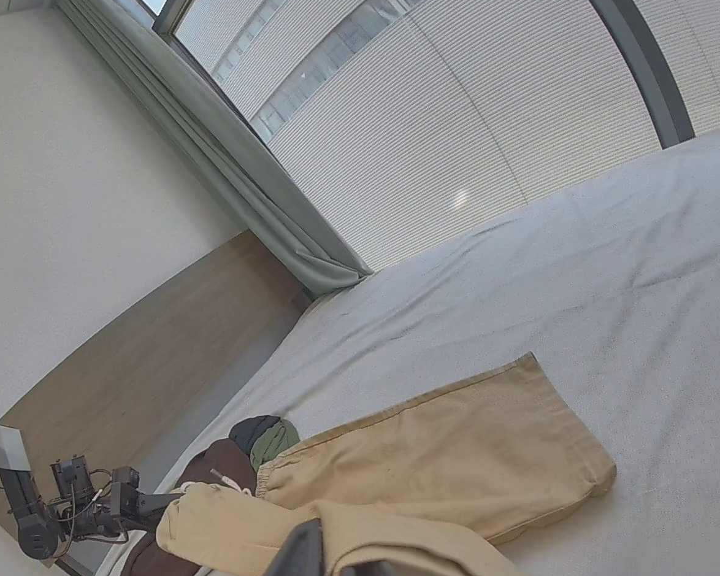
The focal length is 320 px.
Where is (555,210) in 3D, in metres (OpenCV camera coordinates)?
(0.532, -0.227, 0.816)

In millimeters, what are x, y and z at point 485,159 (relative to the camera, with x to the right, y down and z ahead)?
(447, -469, 1105)

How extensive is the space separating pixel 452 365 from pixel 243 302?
100.2 centimetres

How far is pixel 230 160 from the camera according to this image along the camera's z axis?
1246mm

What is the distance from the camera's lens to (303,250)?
1.34 m

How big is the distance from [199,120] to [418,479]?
4.886 feet

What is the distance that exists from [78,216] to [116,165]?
30.4 centimetres

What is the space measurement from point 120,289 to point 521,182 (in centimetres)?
147.3

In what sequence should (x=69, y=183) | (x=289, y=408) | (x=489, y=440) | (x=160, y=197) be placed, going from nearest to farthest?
1. (x=489, y=440)
2. (x=289, y=408)
3. (x=69, y=183)
4. (x=160, y=197)

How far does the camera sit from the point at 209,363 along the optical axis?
3.460ft

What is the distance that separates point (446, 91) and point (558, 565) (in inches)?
49.62

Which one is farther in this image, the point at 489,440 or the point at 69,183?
the point at 69,183

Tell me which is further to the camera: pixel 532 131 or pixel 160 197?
pixel 160 197

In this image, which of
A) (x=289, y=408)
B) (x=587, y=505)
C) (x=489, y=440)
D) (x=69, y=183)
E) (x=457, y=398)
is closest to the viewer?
(x=587, y=505)

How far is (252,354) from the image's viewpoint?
1.21m

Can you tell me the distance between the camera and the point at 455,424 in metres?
0.37

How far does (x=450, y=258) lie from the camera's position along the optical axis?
0.96 meters

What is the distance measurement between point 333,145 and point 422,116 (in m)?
0.37

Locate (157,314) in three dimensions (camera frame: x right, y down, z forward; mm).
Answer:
(-716, 71, 993)

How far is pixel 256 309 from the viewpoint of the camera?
1.30m

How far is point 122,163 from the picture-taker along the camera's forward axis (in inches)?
44.22

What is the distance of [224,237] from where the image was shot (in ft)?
4.47

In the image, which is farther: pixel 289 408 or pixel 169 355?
pixel 169 355
